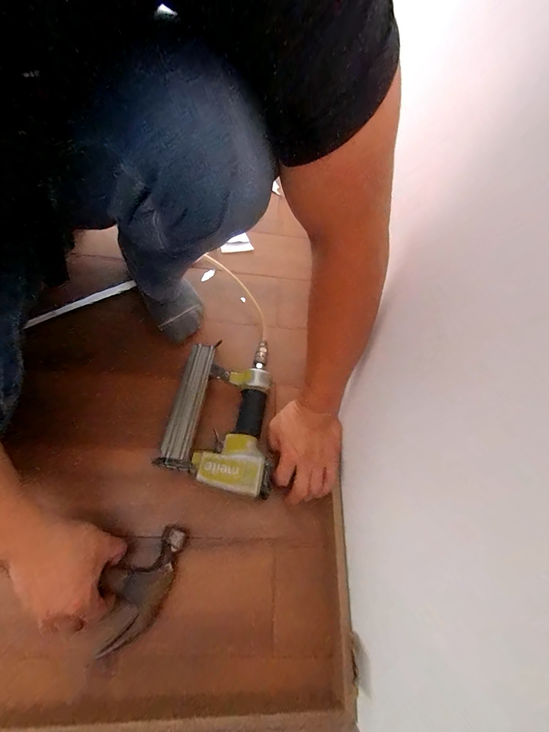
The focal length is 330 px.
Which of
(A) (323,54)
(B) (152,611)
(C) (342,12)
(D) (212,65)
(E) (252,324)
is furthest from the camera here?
(E) (252,324)

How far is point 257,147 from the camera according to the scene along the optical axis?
11.25 inches

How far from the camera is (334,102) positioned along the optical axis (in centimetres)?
21.9

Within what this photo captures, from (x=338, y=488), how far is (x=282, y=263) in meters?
0.517

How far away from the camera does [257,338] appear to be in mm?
639

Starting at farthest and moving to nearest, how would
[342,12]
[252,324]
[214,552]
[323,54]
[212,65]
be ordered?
[252,324] → [214,552] → [212,65] → [323,54] → [342,12]

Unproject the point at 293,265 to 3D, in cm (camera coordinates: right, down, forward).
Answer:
(4.4, -23.6, 76.9)

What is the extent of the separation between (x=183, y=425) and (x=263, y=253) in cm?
45.0

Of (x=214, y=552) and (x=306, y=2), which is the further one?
(x=214, y=552)

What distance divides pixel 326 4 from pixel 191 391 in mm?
463

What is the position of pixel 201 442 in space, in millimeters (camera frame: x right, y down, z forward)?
(-120, 127, 540)

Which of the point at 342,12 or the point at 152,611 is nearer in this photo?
the point at 342,12

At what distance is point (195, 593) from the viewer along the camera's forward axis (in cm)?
45.4

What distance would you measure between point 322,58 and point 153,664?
2.054ft

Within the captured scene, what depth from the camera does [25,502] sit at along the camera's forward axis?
0.361 metres

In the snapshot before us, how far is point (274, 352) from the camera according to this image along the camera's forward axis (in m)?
0.666

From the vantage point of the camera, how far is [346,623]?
409mm

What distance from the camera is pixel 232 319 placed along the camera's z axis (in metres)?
0.643

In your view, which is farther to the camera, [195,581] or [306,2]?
[195,581]

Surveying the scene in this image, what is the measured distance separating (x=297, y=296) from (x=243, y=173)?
14.89 inches

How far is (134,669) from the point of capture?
15.51 inches

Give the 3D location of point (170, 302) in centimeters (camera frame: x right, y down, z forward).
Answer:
(-19.4, -11.9, 61.0)

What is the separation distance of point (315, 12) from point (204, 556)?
581mm
